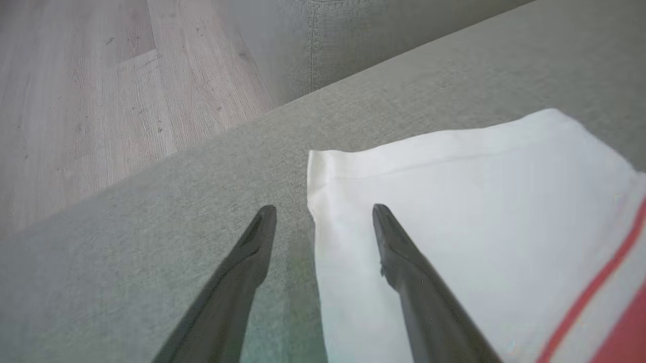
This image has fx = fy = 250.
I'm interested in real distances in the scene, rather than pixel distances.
How far off is the point at (135, 268) from the point at (127, 241)?
Answer: ~1.9cm
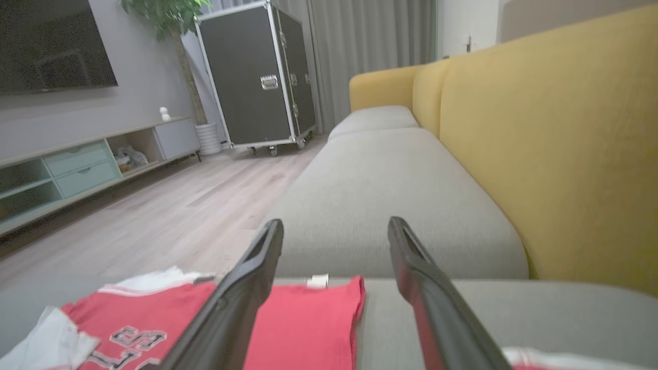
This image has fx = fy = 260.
How far off is the point at (122, 24) from the point at (172, 277)?
Answer: ~315.2cm
